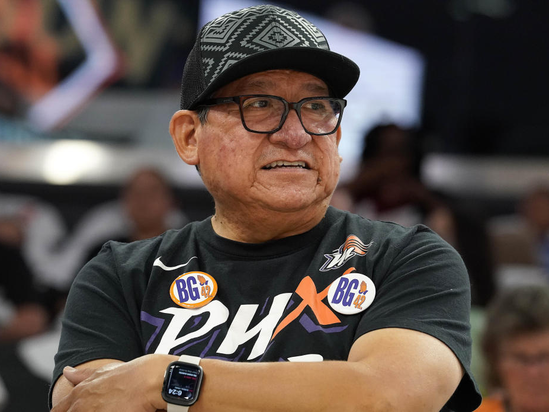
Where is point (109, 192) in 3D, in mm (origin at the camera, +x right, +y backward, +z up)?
(-1108, -10389, 87)

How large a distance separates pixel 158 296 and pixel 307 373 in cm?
54

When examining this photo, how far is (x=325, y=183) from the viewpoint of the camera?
9.28ft

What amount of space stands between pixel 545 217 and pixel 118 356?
23.5ft

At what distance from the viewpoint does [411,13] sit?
12424 mm

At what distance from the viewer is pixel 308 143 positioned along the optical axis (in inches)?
109

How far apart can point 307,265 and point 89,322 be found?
418 millimetres

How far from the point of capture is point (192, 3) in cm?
1161

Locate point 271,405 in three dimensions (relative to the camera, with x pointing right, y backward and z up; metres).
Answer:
(0.00, -2.33, -0.30)

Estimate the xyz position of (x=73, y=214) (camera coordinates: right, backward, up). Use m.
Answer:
(-1.29, -9.96, -0.05)

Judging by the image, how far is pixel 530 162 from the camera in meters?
12.2

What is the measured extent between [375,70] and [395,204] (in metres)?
5.52

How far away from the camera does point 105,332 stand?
2802 millimetres

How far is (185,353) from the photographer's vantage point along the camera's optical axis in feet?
8.71

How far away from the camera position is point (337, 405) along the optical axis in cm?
232

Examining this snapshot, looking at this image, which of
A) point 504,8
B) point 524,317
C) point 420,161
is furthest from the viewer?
point 504,8

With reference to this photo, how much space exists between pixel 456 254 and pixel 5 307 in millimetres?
5445

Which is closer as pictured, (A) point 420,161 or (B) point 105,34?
(A) point 420,161

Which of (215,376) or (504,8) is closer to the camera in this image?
(215,376)

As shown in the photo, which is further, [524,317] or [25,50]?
[25,50]

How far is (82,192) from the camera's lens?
1032 centimetres

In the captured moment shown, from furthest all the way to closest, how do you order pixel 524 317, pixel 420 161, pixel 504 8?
1. pixel 504 8
2. pixel 420 161
3. pixel 524 317

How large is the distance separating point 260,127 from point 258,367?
53 centimetres
